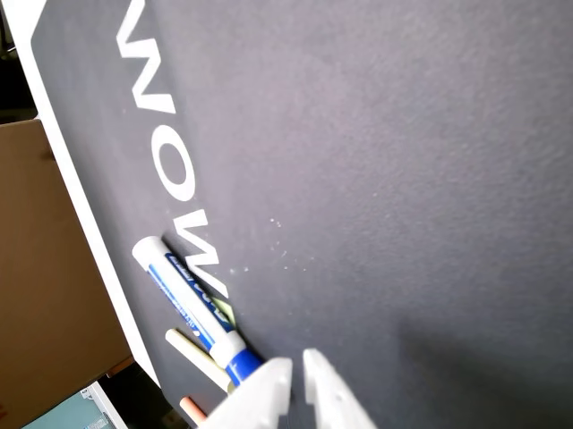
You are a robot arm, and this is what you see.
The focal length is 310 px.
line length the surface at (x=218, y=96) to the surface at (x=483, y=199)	9.0 centimetres.
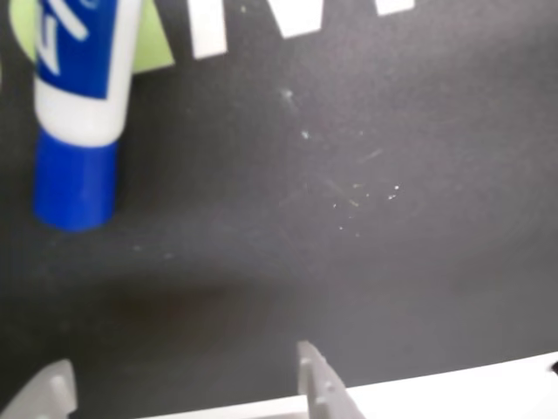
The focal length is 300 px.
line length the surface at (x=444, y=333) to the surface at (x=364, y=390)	6.3 centimetres.
